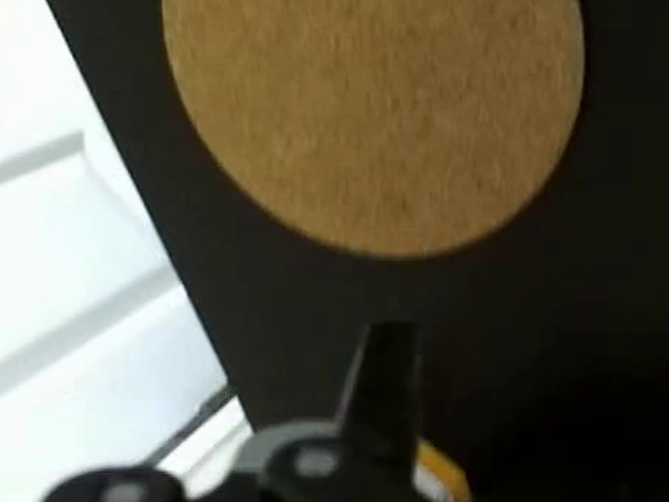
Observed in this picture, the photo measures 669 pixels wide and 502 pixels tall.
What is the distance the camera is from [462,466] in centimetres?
50.6

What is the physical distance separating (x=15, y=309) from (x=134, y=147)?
632 mm

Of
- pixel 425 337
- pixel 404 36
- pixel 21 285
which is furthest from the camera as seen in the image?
pixel 21 285

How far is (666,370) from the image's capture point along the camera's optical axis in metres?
0.43

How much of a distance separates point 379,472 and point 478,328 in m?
0.36

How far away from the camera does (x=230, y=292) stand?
533 mm

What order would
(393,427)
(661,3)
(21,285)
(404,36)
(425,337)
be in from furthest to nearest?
(21,285)
(425,337)
(404,36)
(661,3)
(393,427)

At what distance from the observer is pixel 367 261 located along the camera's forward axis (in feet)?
1.59

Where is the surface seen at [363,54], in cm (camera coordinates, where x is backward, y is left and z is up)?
(-43.9, -1.3, 8.1)

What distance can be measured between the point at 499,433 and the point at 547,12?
0.652 ft

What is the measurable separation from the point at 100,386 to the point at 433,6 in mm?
797

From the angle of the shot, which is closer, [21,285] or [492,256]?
[492,256]

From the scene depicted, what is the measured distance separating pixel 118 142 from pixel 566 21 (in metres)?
0.23

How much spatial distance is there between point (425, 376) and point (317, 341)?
5.7 cm

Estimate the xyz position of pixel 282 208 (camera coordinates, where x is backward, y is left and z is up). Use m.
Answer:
(-0.491, 0.022, 0.019)

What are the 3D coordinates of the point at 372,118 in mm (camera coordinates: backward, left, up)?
(-447, -16, 56)

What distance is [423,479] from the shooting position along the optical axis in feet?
1.60

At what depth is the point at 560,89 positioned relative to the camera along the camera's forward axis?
1.314 feet

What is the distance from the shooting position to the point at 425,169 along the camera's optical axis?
443 mm

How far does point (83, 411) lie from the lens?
1.10 m

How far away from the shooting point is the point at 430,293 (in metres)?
0.48

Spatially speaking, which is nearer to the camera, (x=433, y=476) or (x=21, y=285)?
(x=433, y=476)

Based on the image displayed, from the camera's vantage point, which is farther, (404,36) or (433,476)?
(433,476)
